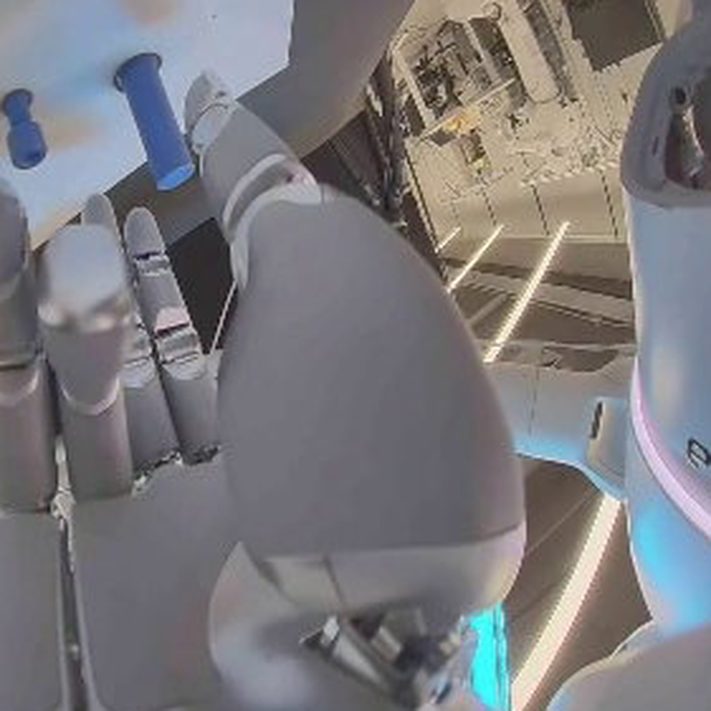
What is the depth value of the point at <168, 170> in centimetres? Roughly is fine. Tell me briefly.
Close to 10 centimetres.

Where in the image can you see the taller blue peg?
<155, 120>

